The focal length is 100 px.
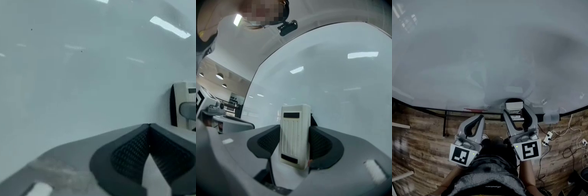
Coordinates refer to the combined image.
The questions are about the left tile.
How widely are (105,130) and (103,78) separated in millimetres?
77

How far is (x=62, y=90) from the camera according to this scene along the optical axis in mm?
148

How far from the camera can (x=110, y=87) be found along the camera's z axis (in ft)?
0.52

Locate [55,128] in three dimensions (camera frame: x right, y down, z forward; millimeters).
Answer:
(-56, 41, 149)

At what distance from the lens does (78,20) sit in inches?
5.69

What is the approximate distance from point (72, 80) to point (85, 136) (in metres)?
0.08

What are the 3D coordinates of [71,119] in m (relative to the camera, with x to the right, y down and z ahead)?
(-0.036, 0.029, 0.153)

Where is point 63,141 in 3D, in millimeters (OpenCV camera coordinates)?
(-49, 59, 154)

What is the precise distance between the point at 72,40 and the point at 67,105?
9.0cm

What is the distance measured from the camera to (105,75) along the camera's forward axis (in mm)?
155

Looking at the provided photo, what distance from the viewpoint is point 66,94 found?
0.15 metres

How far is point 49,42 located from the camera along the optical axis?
0.14 metres

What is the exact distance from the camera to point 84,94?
0.500 ft

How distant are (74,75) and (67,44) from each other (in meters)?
0.05

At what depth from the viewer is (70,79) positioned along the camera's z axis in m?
0.15

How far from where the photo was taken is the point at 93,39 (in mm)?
150

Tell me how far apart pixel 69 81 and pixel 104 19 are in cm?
11.7
